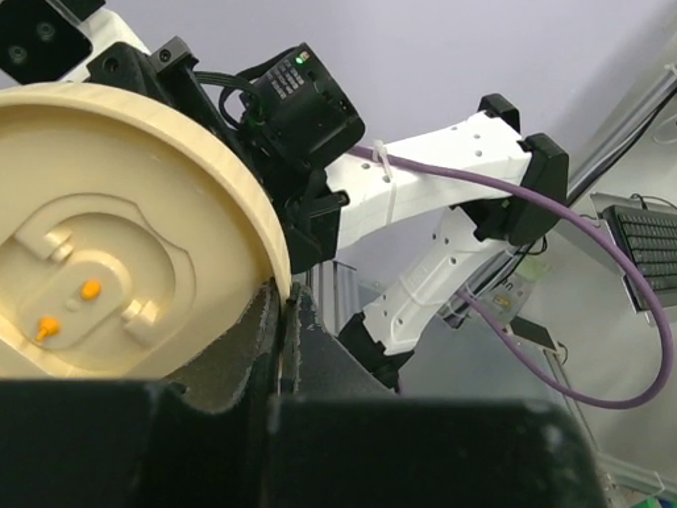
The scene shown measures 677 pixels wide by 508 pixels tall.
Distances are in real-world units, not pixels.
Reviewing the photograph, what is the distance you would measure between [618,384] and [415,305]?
1008 millimetres

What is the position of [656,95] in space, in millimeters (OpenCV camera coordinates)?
(455, -228, 750)

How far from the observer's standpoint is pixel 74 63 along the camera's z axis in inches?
9.59

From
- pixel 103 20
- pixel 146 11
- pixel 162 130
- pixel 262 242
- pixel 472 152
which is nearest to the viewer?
pixel 162 130

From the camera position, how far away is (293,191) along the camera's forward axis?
341 millimetres

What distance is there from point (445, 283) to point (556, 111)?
409mm

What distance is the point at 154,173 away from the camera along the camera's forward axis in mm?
130

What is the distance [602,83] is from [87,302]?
0.823m

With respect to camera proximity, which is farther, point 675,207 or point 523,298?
point 523,298

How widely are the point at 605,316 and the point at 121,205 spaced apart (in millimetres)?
1254

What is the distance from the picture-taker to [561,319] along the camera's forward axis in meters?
1.188

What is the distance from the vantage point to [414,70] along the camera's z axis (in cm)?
74.5

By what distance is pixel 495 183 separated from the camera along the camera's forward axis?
425 millimetres

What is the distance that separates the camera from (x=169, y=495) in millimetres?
40

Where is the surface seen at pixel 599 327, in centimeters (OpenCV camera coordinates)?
(59.5, 16.6, 121.1)

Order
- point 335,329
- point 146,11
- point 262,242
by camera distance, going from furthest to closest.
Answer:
point 335,329 → point 146,11 → point 262,242

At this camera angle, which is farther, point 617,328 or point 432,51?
point 617,328

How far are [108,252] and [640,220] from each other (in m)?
0.804

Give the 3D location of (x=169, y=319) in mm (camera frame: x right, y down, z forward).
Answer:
(-51, 19, 152)

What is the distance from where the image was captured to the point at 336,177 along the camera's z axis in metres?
0.381

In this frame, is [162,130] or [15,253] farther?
[15,253]

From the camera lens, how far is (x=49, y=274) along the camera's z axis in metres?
0.146

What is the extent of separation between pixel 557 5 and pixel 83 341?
75.4 cm
